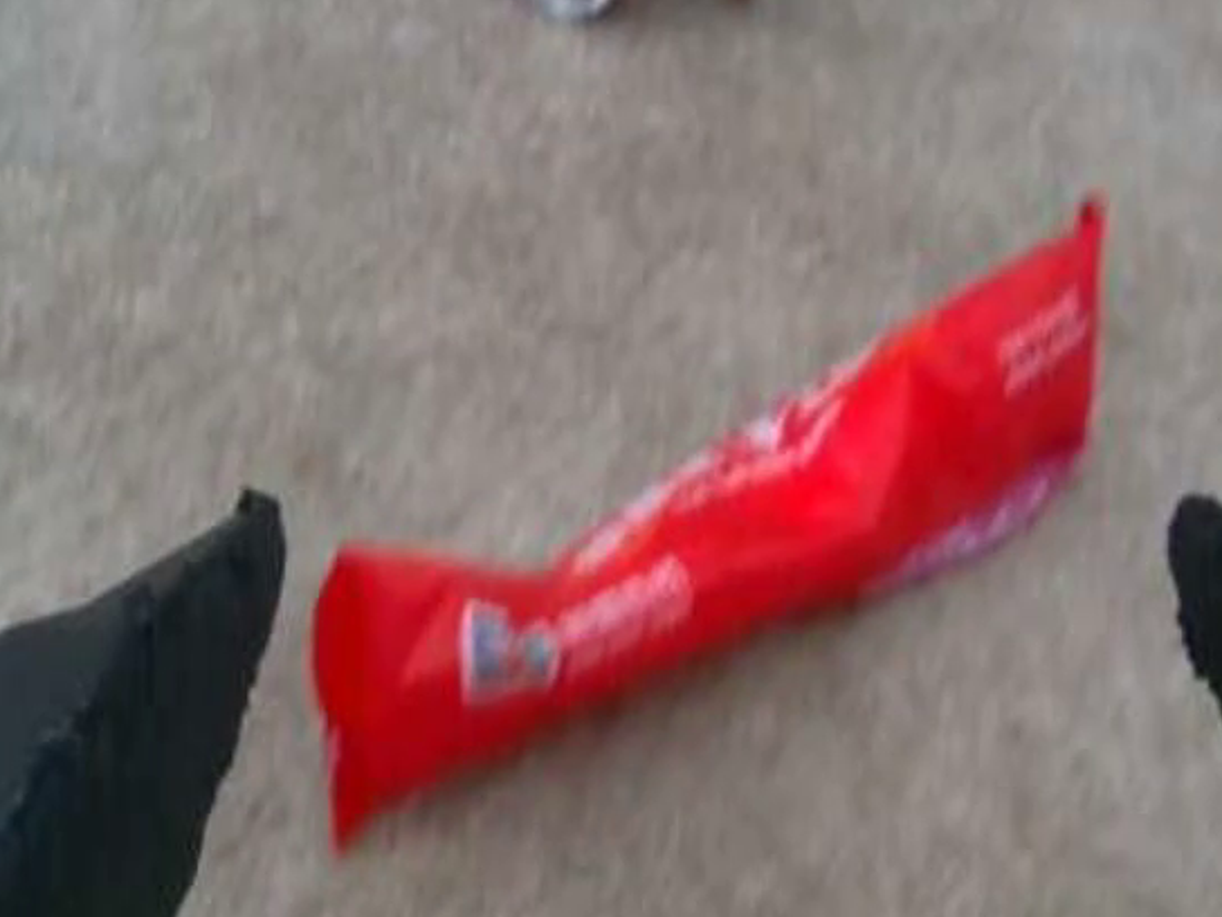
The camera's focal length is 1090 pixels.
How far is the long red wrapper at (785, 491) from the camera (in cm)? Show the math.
Real size ≈ 21.0 cm
Edges: (322, 706), (1094, 349)
Apparent size = √((1094 - 322)² + (706 - 349)²) = 851 px
Distance from the camera = focal length · real size / apparent size = 1090 · 21.0 / 851 = 26.9 cm
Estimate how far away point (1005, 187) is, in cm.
38.7
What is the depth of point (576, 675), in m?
0.240
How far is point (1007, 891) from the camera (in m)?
0.240
